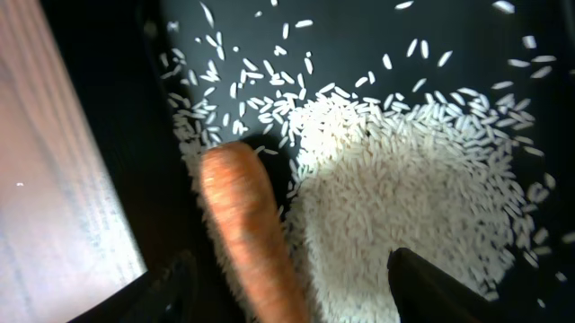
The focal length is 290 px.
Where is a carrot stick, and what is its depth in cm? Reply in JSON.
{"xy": [236, 187], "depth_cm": 11.3}
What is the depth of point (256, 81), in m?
0.13
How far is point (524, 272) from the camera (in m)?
0.12
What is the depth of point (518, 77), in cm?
11.3
